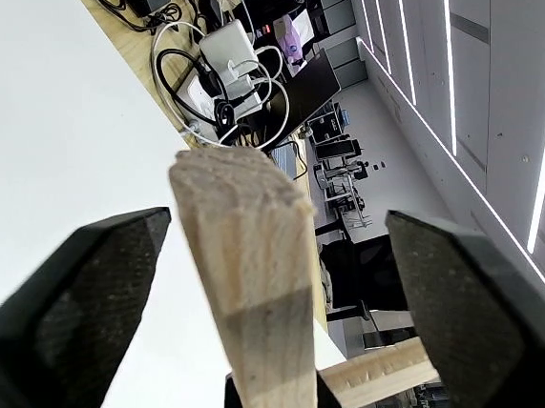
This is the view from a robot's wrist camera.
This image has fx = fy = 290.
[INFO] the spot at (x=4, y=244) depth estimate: 18 centimeters.
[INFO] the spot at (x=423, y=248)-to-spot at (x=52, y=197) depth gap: 14 centimeters.
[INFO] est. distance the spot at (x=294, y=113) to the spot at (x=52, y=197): 63 centimeters.
